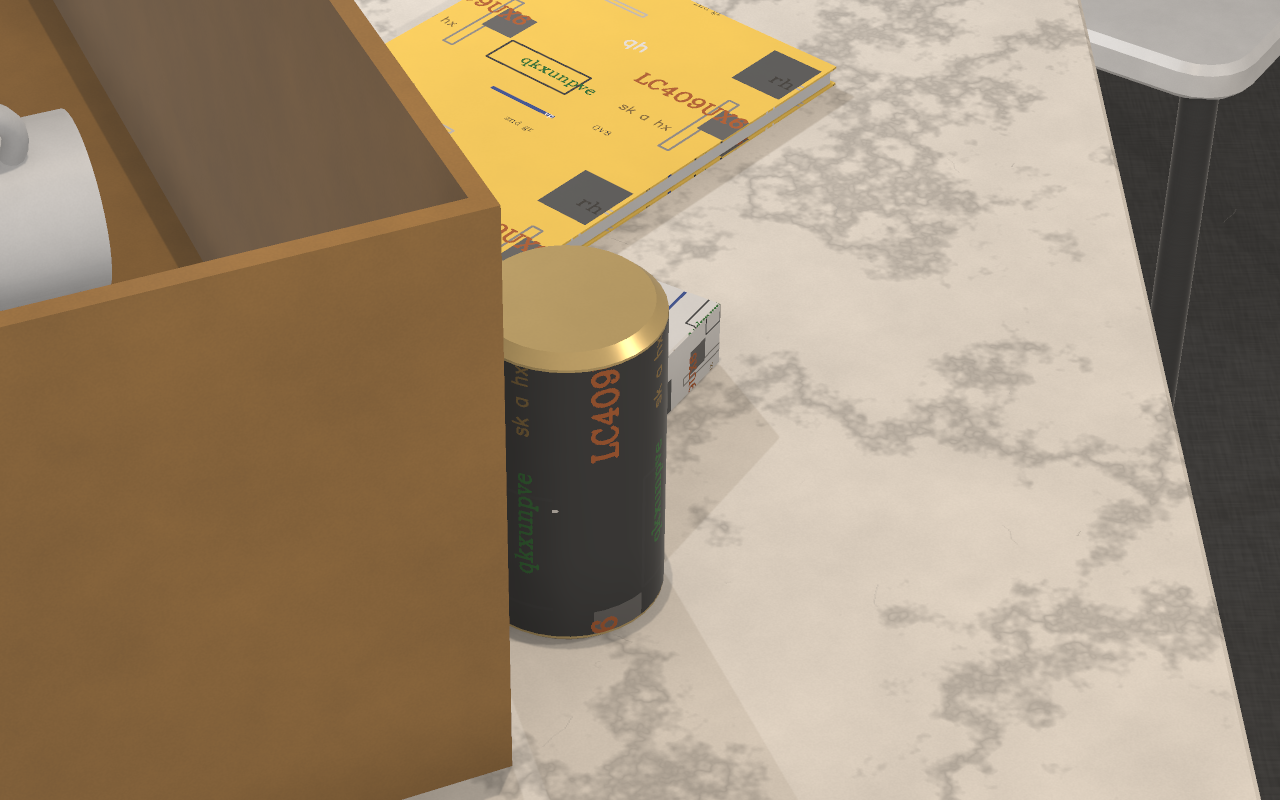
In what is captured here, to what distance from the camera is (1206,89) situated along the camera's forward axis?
226.3 cm

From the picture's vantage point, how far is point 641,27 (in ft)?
4.457

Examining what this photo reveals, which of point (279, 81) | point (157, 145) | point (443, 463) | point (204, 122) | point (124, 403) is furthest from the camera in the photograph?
point (157, 145)

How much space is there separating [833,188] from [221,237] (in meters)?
0.253

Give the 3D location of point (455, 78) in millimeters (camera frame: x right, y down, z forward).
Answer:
(-77, -135, 1325)

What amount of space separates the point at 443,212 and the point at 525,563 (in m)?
0.196

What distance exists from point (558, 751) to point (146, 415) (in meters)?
0.217

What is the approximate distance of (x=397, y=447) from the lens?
922 millimetres

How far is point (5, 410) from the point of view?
33.67 inches

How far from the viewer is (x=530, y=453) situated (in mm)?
1016

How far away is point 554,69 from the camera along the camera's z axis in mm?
1332

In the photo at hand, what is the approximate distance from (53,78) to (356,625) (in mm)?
458

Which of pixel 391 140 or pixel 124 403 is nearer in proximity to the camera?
pixel 124 403

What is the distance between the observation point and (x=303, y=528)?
92.5 centimetres

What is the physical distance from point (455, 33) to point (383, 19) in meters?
0.043

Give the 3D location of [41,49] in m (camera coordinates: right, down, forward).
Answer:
(-0.255, -0.150, 1.351)

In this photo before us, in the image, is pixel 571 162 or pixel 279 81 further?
pixel 571 162

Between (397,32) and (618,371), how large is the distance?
413mm

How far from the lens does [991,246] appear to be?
1250 mm

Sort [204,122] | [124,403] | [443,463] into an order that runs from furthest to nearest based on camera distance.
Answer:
1. [204,122]
2. [443,463]
3. [124,403]

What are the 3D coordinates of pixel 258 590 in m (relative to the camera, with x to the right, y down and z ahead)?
(-0.112, 0.056, 0.931)

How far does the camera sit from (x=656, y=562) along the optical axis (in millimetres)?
1068
